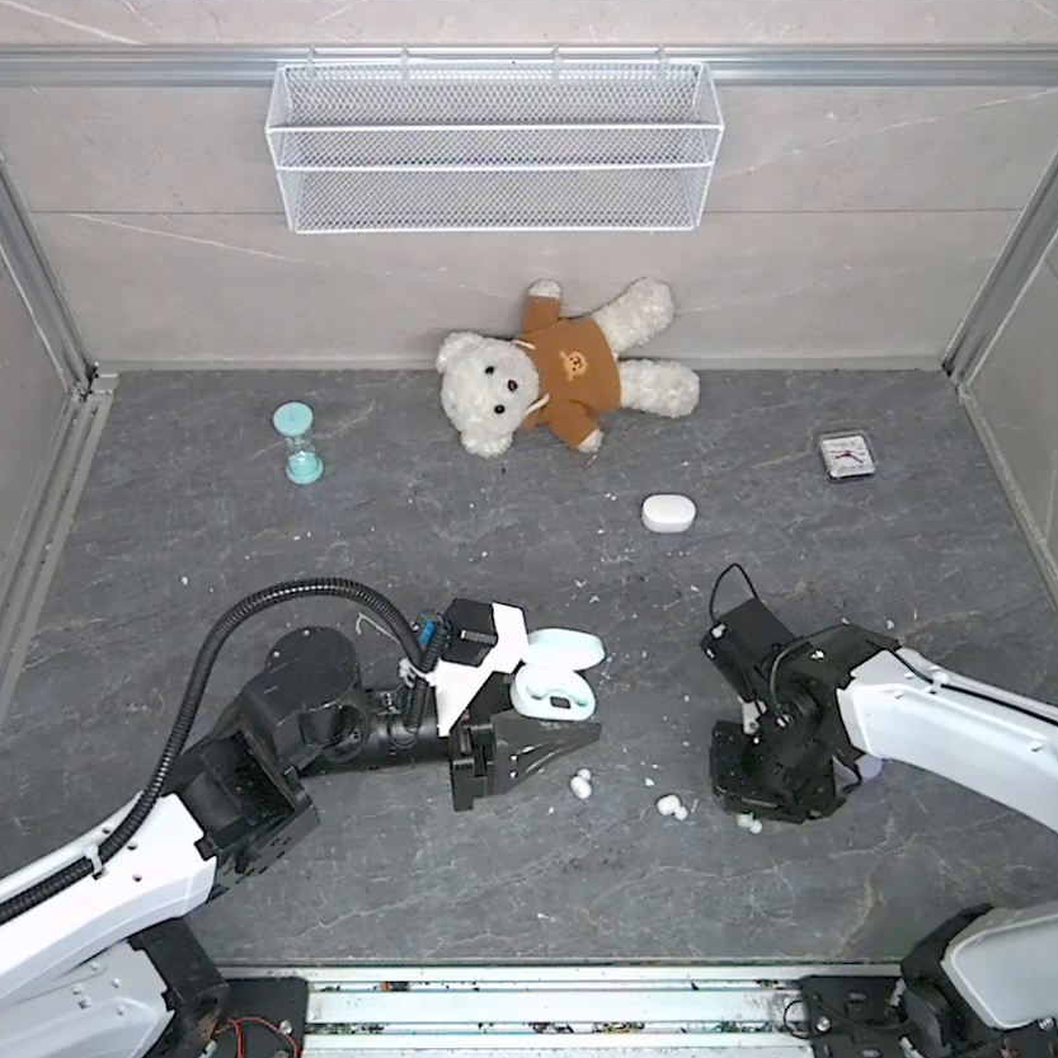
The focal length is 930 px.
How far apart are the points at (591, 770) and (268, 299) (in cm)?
69.4
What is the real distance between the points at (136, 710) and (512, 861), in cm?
40.2
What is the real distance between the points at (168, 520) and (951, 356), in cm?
103.9
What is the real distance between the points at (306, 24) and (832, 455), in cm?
76.4
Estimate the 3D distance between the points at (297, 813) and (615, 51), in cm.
76.0
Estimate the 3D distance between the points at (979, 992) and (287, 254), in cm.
98.3
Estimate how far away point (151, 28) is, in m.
0.92
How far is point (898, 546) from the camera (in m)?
1.06
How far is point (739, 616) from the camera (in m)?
0.74
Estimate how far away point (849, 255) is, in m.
1.15
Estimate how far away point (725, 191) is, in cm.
105.8
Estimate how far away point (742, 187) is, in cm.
106.0
